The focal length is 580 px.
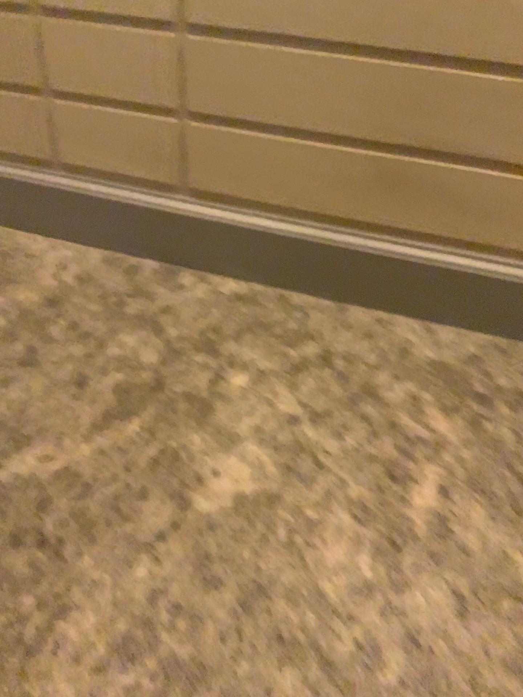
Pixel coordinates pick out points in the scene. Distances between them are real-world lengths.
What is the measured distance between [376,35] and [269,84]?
1.31 feet

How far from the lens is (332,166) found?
7.21ft

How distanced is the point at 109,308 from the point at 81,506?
95cm

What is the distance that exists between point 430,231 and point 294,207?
54 centimetres

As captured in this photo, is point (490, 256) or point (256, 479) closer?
point (256, 479)

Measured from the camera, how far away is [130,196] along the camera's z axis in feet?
8.19

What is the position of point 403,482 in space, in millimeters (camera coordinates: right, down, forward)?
(410, 405, 1676)

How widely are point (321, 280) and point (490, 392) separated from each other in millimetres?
798

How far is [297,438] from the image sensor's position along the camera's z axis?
5.87 feet

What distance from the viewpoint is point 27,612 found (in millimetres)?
1299

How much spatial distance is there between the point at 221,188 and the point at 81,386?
1.01 metres

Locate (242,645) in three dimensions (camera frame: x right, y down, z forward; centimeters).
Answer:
(-4, 66, 127)

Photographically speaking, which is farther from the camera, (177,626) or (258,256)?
(258,256)

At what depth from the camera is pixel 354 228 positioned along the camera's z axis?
7.57ft

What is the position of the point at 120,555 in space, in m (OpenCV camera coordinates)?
(-0.34, 0.52, 1.42)

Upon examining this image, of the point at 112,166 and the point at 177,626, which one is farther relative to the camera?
the point at 112,166

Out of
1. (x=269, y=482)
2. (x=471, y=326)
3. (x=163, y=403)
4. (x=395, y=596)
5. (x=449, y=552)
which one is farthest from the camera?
(x=471, y=326)

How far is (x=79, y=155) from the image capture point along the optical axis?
2.50 metres

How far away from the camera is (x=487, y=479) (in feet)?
5.60

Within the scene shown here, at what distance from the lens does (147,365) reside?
2012 millimetres

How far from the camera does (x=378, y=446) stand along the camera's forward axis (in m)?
1.78

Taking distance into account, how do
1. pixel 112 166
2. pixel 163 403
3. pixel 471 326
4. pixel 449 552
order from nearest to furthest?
pixel 449 552, pixel 163 403, pixel 471 326, pixel 112 166

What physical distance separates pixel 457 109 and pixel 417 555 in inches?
56.5
